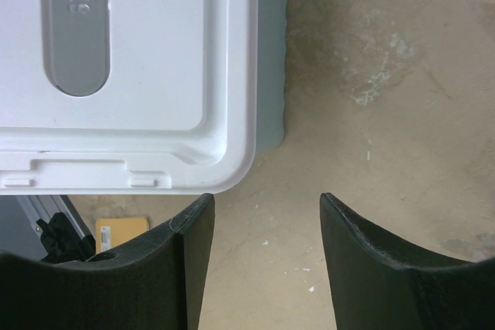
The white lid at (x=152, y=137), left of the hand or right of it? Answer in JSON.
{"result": "left"}
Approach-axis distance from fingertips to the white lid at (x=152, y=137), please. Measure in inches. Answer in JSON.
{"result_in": 2.3}
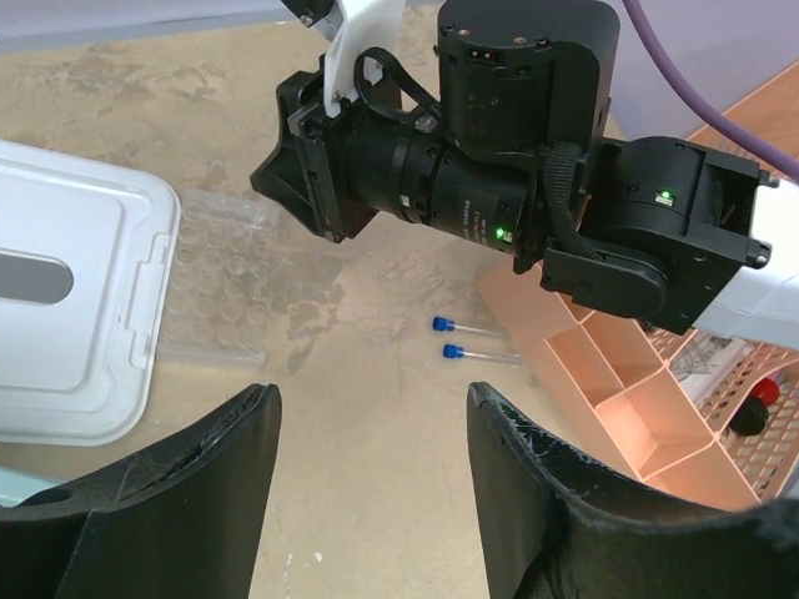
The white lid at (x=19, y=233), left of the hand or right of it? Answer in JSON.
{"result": "left"}
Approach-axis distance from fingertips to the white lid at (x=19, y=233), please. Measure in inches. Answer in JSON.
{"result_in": 8.2}
